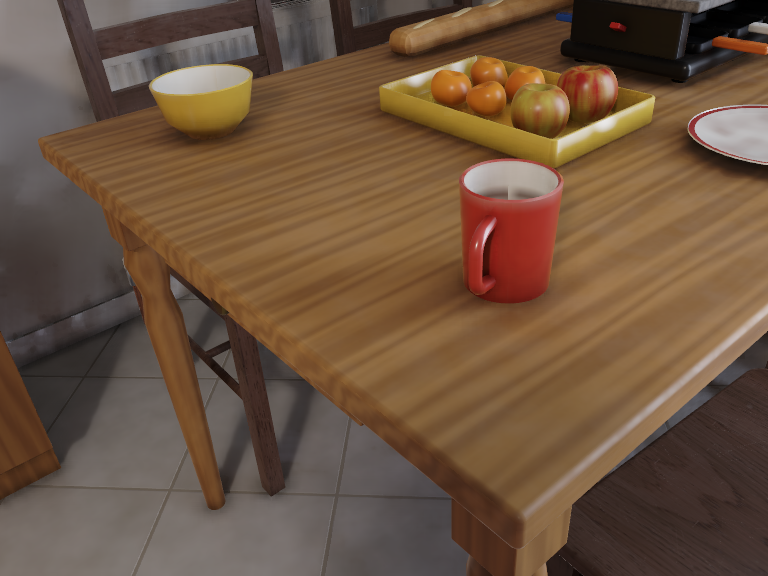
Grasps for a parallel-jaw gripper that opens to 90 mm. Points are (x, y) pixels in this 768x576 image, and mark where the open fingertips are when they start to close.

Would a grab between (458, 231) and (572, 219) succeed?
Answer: Yes

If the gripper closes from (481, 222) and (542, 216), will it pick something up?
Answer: No

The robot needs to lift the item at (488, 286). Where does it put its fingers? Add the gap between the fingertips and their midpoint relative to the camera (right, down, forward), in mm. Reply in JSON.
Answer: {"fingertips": [[454, 223], [568, 215]], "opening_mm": 90, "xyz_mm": [100, -54, 542]}

